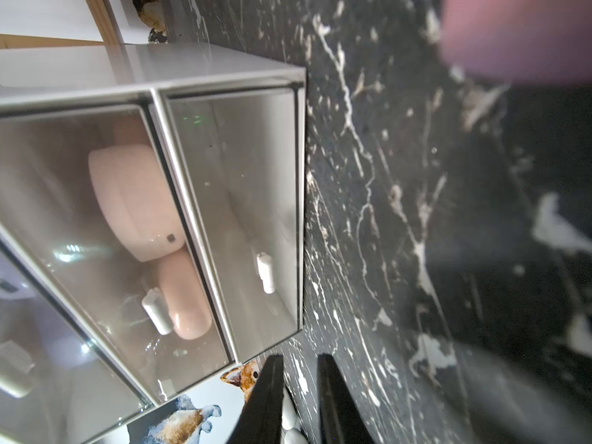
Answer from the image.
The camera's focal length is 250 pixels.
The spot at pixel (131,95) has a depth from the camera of 69 millimetres.
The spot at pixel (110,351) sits 108 millimetres from the camera.
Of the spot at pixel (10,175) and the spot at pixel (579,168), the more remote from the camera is the spot at pixel (10,175).
